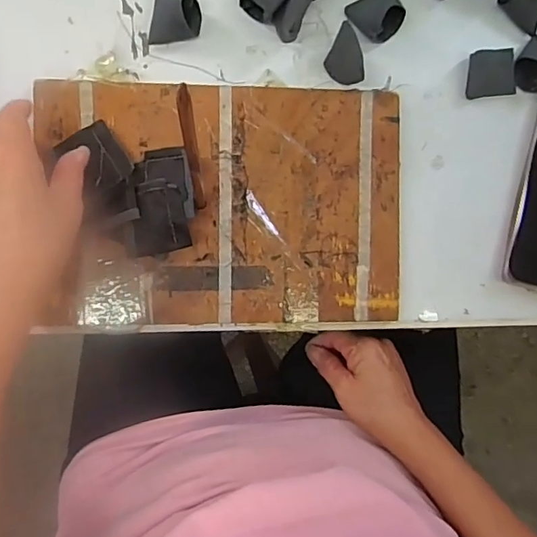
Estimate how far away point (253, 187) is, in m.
0.372
